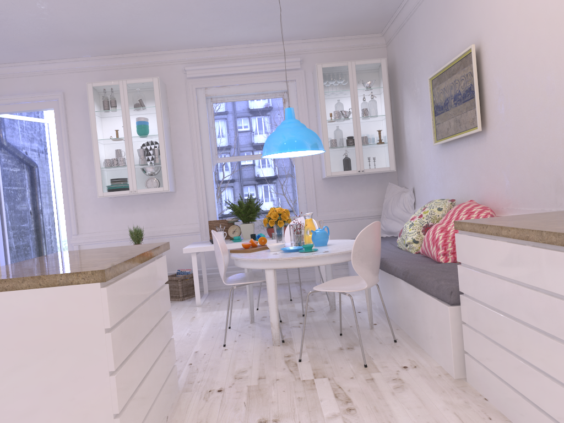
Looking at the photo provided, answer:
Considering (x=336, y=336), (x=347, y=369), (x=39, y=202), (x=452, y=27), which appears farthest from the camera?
(x=39, y=202)

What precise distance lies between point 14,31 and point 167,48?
63.3 inches

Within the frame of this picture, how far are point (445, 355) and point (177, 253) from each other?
397 centimetres

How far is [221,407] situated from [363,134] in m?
3.87

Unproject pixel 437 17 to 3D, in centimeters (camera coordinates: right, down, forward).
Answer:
(137, -172, 432)

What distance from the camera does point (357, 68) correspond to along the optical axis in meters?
5.63

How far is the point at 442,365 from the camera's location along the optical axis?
9.11 feet

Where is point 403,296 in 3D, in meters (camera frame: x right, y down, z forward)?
(0.86, 0.60, 3.47)

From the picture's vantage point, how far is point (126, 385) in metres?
1.87

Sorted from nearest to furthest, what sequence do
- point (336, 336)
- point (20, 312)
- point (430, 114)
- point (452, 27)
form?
point (20, 312), point (336, 336), point (452, 27), point (430, 114)

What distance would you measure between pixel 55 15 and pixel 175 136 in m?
1.87

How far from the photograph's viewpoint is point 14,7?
14.2 ft

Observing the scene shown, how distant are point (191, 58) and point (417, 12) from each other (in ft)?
8.81

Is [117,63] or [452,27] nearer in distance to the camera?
[452,27]

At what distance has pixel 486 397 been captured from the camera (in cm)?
233

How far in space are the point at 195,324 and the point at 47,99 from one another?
138 inches

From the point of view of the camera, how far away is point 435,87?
4.35m

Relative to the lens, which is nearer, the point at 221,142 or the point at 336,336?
the point at 336,336

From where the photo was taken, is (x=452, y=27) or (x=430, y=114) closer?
(x=452, y=27)

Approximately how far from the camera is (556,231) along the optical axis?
1.65 meters

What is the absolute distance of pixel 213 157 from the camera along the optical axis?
6.12 metres

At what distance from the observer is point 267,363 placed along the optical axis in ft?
10.2

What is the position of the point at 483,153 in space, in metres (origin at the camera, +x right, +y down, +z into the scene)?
(1.51, -0.43, 3.67)
